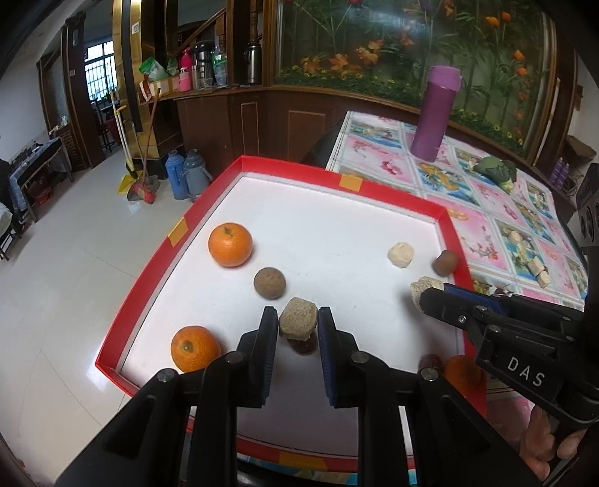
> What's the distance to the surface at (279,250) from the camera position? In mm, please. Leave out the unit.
202
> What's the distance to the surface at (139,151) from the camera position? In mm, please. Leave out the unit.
1537
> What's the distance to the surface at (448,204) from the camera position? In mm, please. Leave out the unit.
306
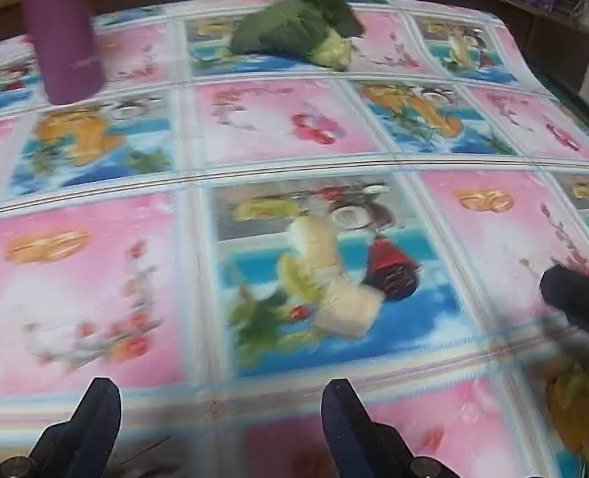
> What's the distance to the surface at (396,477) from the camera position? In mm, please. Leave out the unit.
73
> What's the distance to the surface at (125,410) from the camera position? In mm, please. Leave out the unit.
158
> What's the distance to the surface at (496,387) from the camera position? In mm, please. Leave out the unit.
182
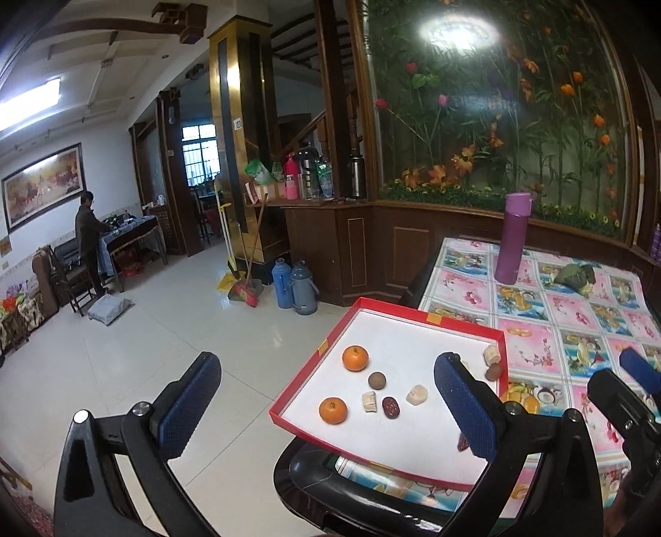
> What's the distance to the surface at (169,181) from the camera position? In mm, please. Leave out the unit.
2843
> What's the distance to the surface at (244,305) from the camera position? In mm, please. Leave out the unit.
2028
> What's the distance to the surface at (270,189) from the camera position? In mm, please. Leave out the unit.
1870
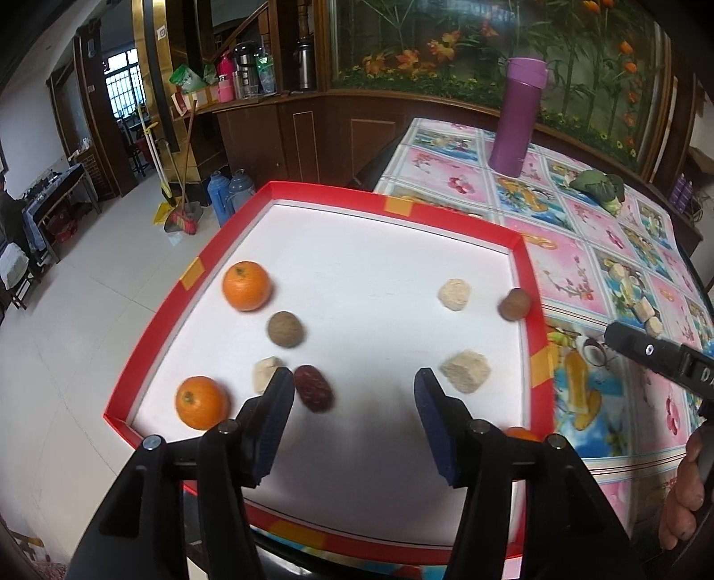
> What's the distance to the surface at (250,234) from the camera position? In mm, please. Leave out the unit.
246
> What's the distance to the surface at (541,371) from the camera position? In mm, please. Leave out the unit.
150
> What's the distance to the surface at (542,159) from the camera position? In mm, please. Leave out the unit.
433
